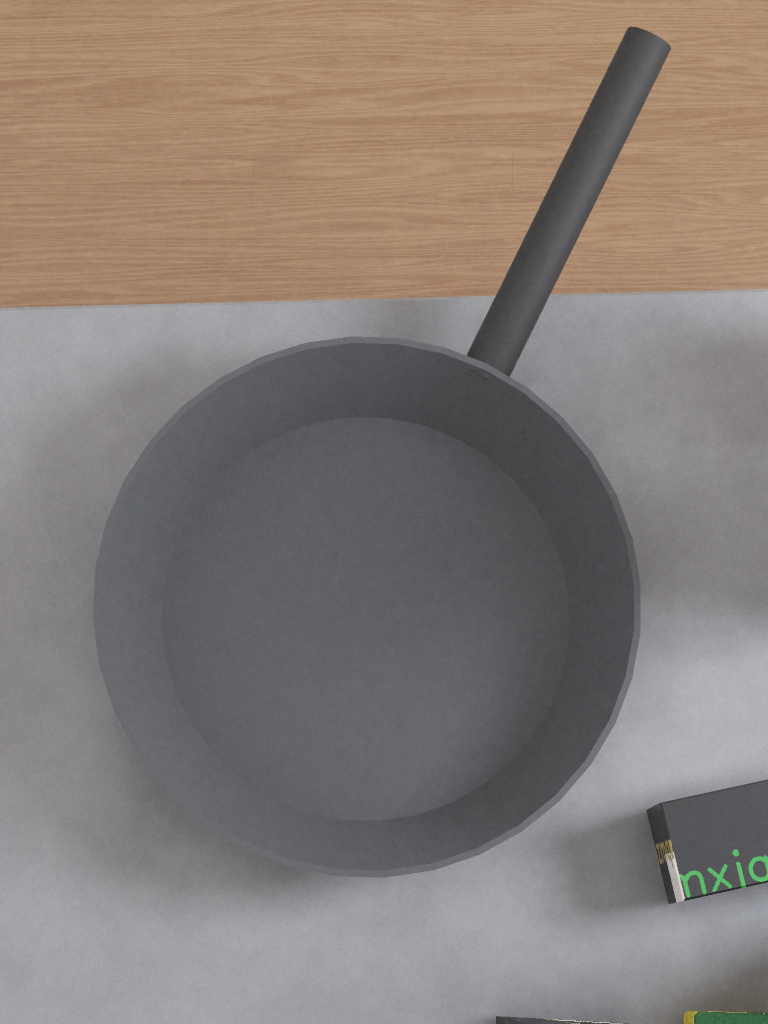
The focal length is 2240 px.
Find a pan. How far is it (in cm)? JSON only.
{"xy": [381, 578], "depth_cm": 102.3}
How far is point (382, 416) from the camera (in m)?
1.038
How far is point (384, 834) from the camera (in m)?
0.987
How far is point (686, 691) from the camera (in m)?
1.020
